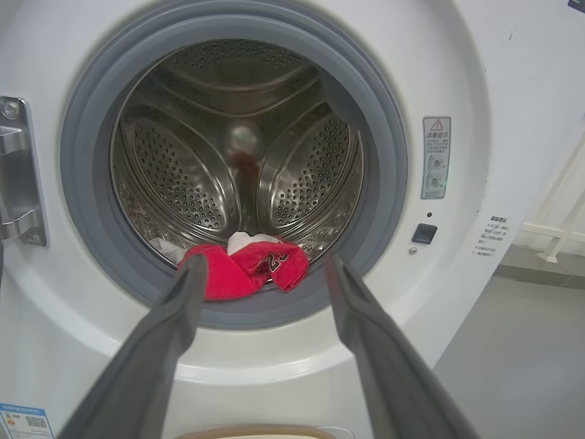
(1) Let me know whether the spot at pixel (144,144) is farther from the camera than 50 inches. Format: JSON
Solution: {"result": false}
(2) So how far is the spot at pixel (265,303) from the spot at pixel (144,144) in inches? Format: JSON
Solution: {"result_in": 17.7}
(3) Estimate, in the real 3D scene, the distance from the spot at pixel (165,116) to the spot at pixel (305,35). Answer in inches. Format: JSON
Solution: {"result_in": 17.2}
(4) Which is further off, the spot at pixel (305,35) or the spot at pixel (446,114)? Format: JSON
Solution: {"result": "spot at pixel (446,114)"}
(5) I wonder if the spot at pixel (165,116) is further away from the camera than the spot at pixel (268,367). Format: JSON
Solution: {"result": true}
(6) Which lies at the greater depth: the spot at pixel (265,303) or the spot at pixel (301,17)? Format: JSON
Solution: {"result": "spot at pixel (265,303)"}
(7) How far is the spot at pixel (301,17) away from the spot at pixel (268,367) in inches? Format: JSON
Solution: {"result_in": 15.3}
